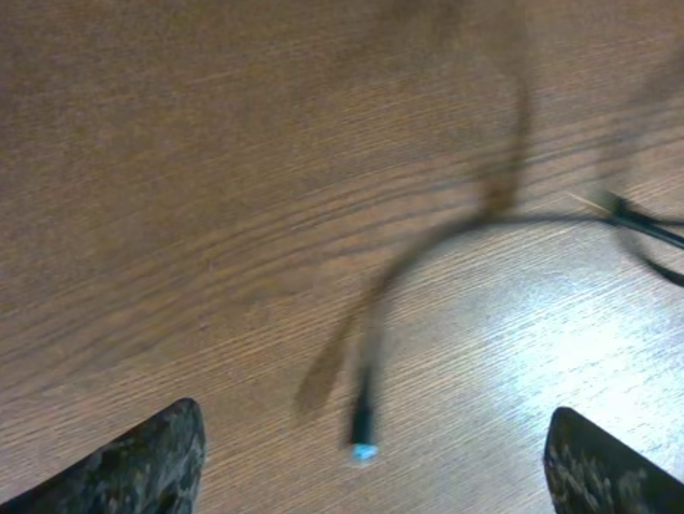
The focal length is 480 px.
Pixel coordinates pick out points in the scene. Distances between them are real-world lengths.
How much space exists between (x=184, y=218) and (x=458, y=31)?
0.572 ft

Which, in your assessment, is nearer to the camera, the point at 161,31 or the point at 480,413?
the point at 161,31

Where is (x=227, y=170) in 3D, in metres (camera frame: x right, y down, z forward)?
(-0.053, -0.041, 0.230)

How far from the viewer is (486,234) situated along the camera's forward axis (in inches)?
10.32

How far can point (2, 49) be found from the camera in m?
0.209

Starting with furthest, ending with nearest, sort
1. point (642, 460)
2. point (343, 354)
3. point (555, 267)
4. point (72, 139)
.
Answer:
1. point (555, 267)
2. point (343, 354)
3. point (72, 139)
4. point (642, 460)

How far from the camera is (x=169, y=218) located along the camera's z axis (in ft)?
0.736

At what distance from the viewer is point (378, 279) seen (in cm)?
24.8

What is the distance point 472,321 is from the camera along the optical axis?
0.857ft

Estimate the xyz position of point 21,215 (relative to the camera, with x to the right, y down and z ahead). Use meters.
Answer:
(-0.133, -0.017, 0.211)

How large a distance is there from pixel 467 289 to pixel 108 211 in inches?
7.10

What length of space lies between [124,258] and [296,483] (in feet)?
0.445

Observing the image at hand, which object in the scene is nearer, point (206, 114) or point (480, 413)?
point (206, 114)

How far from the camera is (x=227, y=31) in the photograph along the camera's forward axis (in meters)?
0.229

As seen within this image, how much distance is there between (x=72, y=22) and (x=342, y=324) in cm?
17.9

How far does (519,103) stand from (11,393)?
11.26 inches

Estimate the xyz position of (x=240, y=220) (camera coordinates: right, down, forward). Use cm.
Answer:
(-4.7, -1.7, 23.2)

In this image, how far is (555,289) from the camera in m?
0.274

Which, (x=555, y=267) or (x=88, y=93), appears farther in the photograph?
(x=555, y=267)

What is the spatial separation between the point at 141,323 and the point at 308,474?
0.359 feet

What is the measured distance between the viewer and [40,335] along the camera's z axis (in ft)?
0.700

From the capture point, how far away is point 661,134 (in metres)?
0.291

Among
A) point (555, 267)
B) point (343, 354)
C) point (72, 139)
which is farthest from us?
point (555, 267)
